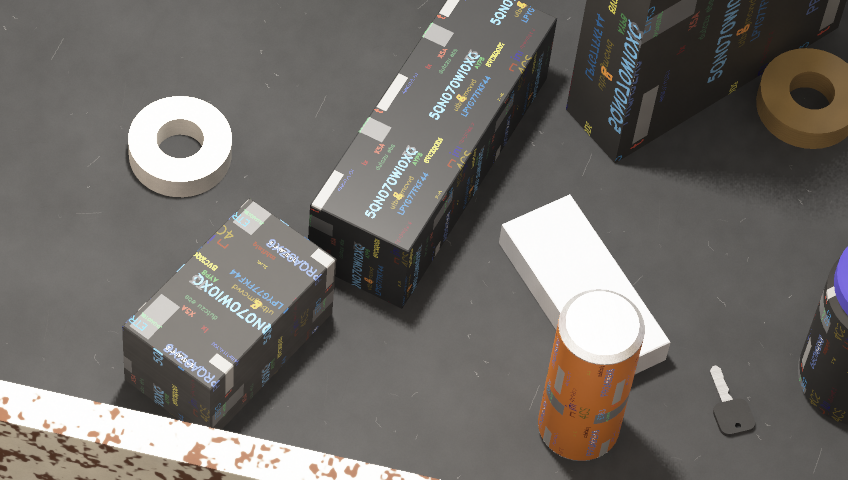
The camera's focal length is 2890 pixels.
depth to the can at (x=590, y=374) (m)	1.8
camera range to the surface at (x=402, y=257) (m)	1.9
the surface at (x=695, y=62) distance from lens (m)	1.9
the box at (x=229, y=318)–the surface at (x=295, y=141) distance (m)	0.2
the box at (x=229, y=318) camera range (m)	1.8
the surface at (x=10, y=254) distance from viewpoint (m)	1.9
